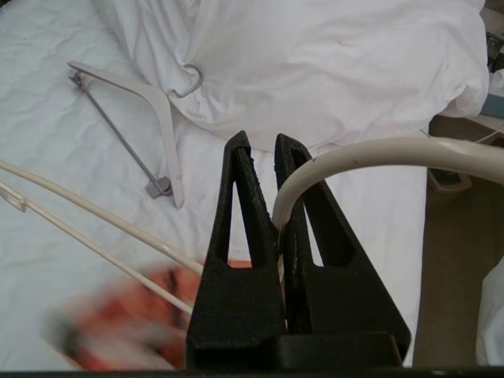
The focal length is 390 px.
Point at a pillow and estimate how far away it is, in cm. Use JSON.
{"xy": [334, 43], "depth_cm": 82.1}
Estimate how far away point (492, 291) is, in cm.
107.9
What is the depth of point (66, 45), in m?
0.97
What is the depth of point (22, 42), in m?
0.95
